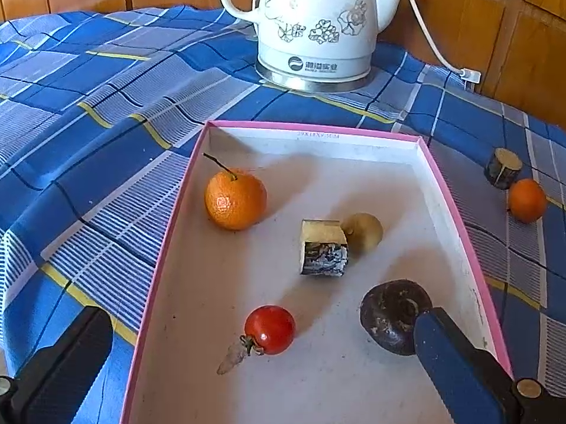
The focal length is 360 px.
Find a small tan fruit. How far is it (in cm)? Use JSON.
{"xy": [364, 232], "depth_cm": 22.0}
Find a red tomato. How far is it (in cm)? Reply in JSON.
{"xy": [270, 329], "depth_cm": 17.0}
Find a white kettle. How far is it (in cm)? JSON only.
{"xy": [313, 15], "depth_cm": 35.3}
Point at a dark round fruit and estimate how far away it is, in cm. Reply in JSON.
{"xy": [393, 310], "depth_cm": 17.4}
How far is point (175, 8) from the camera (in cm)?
65.4
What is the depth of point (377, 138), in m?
0.29
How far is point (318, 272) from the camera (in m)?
0.21
